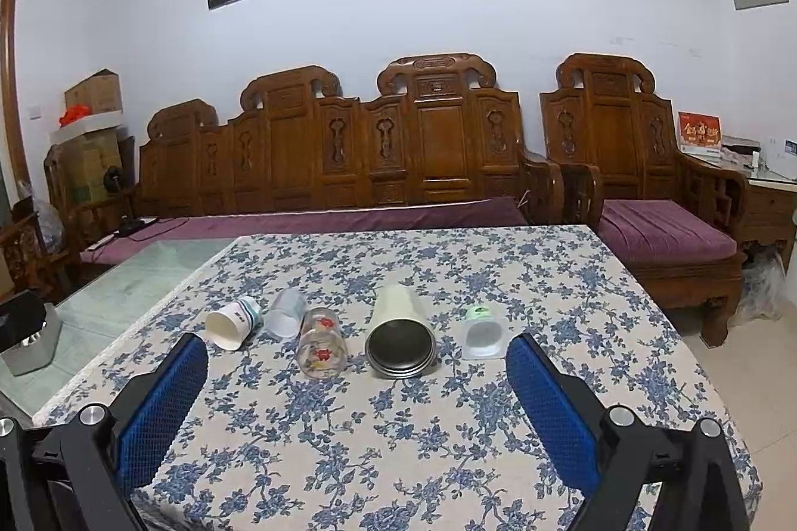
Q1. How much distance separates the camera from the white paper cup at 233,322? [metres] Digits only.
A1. 0.535

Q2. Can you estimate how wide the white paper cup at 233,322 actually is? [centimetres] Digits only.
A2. 6.2

